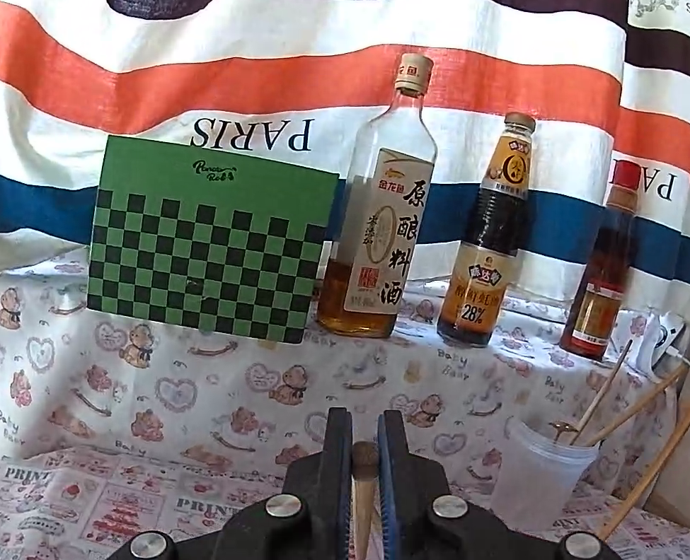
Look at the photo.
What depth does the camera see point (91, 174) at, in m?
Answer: 0.348 metres.
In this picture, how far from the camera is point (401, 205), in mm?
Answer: 364 millimetres.
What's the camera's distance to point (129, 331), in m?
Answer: 0.323 metres.
